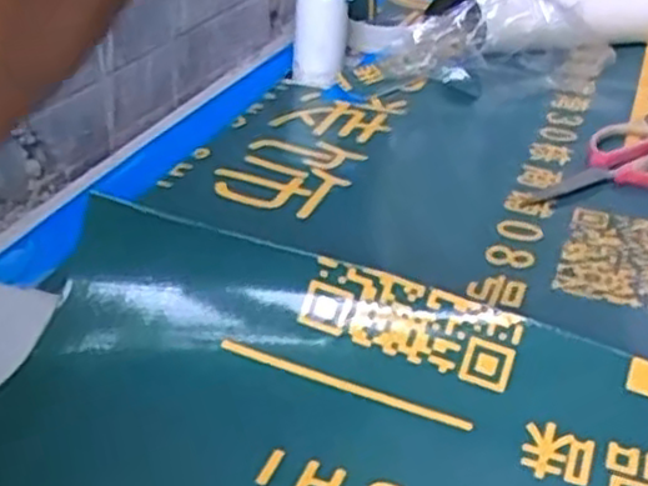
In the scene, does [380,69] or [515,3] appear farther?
[380,69]

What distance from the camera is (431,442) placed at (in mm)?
412

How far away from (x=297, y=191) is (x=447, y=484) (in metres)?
0.29

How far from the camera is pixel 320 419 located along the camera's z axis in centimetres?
42.1

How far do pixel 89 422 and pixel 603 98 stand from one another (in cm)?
60.0

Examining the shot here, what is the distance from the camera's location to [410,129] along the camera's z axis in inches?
30.95

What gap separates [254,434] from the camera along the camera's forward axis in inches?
16.24

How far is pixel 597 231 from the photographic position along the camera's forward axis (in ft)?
1.93

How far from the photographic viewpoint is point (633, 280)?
539mm

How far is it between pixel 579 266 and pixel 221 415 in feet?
0.86

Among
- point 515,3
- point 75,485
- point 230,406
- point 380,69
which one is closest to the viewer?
point 75,485

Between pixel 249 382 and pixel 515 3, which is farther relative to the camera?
pixel 515 3

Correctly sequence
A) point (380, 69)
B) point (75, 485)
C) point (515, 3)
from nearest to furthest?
1. point (75, 485)
2. point (515, 3)
3. point (380, 69)

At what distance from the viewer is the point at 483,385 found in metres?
0.44

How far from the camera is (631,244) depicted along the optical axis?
574 millimetres

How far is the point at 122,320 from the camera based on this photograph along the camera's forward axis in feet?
1.43

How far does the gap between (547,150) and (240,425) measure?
401mm

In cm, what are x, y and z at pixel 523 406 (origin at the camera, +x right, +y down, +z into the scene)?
(10.1, 8.3, 42.8)

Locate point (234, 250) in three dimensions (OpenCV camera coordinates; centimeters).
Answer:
(-4.7, 0.4, 44.9)

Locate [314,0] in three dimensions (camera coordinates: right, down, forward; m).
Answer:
(-0.009, -0.220, 0.773)

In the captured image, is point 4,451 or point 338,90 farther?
point 338,90

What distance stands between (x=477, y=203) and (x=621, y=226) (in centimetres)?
24.9

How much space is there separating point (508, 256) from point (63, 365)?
289mm
